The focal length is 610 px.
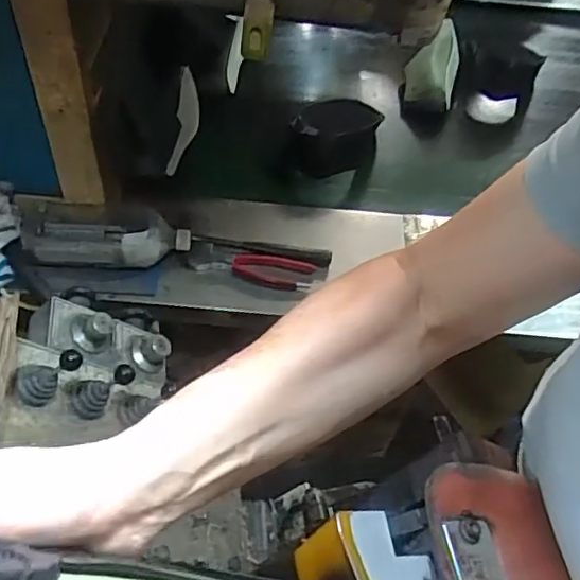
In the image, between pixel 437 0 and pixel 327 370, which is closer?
pixel 327 370

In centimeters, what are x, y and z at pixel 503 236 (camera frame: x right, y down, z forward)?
(12.2, -3.1, 35.7)

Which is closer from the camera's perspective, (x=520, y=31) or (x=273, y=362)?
(x=273, y=362)

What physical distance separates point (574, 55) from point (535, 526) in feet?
4.871

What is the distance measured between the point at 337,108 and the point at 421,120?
0.206 meters

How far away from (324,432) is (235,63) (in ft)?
3.452

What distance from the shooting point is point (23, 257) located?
0.871 metres

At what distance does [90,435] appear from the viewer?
2.160 ft

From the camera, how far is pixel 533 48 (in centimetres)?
153.0

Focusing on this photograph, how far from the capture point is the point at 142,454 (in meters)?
0.311

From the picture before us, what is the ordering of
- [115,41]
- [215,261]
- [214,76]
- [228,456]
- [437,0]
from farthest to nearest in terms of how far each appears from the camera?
[214,76] → [115,41] → [215,261] → [437,0] → [228,456]

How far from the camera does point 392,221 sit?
1.025 m

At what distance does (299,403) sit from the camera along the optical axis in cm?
36.0

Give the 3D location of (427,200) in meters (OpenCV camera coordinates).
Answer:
(0.258, -0.167, 1.157)

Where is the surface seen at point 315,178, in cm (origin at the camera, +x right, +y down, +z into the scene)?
(4.5, -19.9, 109.1)

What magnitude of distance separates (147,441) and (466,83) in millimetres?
1302

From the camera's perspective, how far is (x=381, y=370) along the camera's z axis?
39.3 centimetres

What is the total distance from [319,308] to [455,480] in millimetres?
128

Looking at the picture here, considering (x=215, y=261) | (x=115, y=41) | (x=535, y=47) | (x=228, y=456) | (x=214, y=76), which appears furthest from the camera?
(x=535, y=47)

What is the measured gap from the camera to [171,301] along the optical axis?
34.71 inches

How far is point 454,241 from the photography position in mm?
374

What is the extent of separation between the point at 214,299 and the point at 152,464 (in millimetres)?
587

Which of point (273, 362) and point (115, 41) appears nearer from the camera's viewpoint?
point (273, 362)
